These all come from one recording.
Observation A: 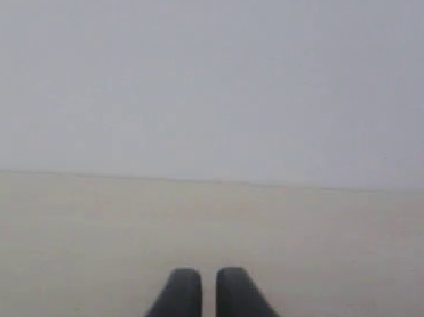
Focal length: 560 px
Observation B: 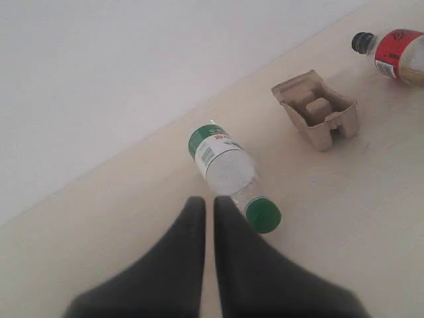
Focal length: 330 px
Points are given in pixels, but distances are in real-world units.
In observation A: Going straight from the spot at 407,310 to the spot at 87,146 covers 44.1 centimeters.
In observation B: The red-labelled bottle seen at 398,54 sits 40.6 centimeters from the camera.
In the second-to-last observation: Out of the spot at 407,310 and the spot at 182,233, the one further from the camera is the spot at 182,233.
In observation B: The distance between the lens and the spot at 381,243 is 28.4 centimeters.
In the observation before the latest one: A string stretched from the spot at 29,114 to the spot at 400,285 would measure 49.0 centimeters.
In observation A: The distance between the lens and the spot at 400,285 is 50.9 centimeters.
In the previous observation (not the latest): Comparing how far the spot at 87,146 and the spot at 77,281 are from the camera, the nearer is the spot at 77,281.
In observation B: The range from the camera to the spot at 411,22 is 55.2 centimeters.
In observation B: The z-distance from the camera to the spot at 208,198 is 43.9 centimeters.
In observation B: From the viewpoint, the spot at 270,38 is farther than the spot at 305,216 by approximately 34.1 centimeters.
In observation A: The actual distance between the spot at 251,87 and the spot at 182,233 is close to 19.7 centimeters.
